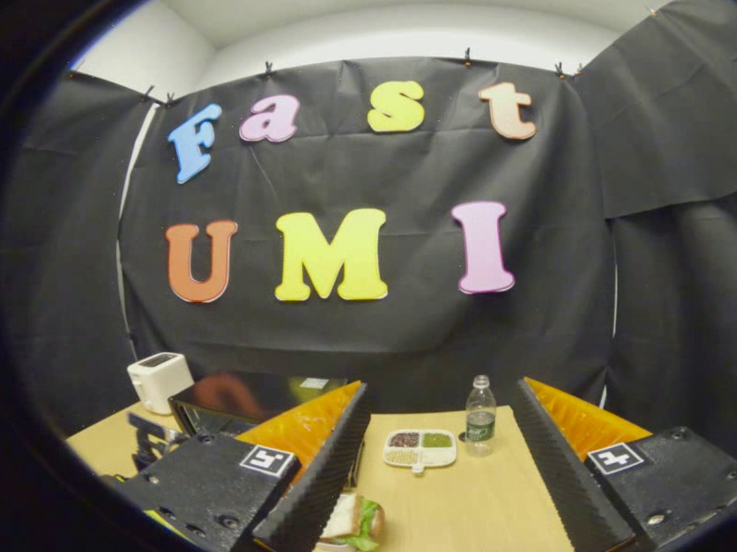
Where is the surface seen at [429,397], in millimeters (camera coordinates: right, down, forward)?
(177, 441, 864)

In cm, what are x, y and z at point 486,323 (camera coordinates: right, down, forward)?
(35.2, 16.8, 84.6)

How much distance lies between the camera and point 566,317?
2.627 ft

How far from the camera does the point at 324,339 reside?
0.900m

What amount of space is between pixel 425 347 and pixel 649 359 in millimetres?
708

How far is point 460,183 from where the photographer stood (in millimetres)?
861

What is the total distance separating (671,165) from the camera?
0.412 meters

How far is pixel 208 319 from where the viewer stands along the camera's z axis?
90.0 centimetres

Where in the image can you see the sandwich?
[353,521]

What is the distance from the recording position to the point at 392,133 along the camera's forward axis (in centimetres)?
89.0

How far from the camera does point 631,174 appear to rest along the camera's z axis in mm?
589

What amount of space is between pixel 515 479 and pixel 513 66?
1.532 meters

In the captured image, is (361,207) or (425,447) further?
(361,207)

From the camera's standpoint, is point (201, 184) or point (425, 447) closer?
point (425, 447)

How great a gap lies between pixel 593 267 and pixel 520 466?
74.7 cm

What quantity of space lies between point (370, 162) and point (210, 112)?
747mm

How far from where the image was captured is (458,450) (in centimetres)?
56.2

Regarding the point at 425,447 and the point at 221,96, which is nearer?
the point at 425,447

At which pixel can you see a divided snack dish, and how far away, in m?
[417, 449], 0.581 m
